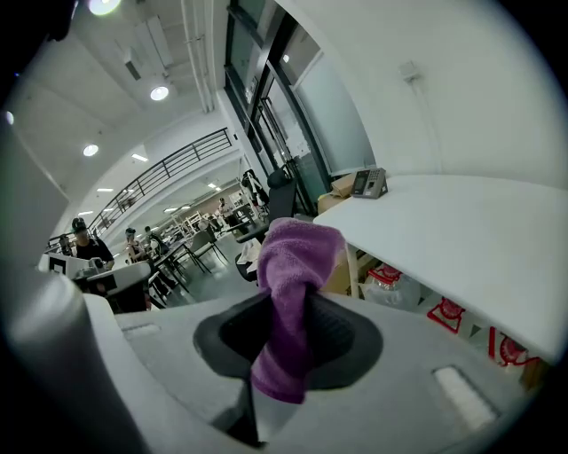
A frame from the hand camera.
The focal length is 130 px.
Prompt: Guess how far the surface at (398, 152) is from the lens. Reply in plain English.
Response: The z-distance from the camera to the surface at (398, 152) is 55.8 cm.

Prompt: Need depth of the purple cloth at (293, 267) from the camera. Reply in plain English.
Response: In camera coordinates, the purple cloth at (293, 267) has a depth of 9.4 cm.

Prompt: Which is the closer of the two, the surface at (366, 152) or the surface at (375, 113)? Reply in plain English.
Response: Out of the surface at (366, 152) and the surface at (375, 113), closest to the camera is the surface at (375, 113).

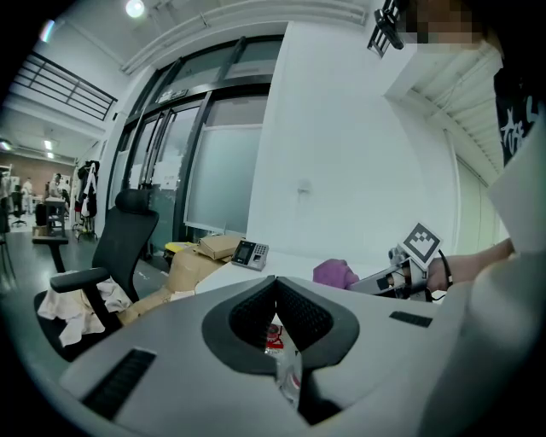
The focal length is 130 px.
Prompt: Guess how far the cloth at (333, 273) is from the lens. Reply in plain English.
Response: The z-distance from the camera to the cloth at (333, 273) is 22.9 cm.

Prompt: Need depth of the surface at (317, 306) from the camera. Reply in plain English.
Response: In camera coordinates, the surface at (317, 306) has a depth of 6.2 cm.

Prompt: Which is the closer of the two, the surface at (156, 241) or the surface at (356, 215)? Reply in plain English.
Response: Out of the surface at (156, 241) and the surface at (356, 215), closest to the camera is the surface at (356, 215).

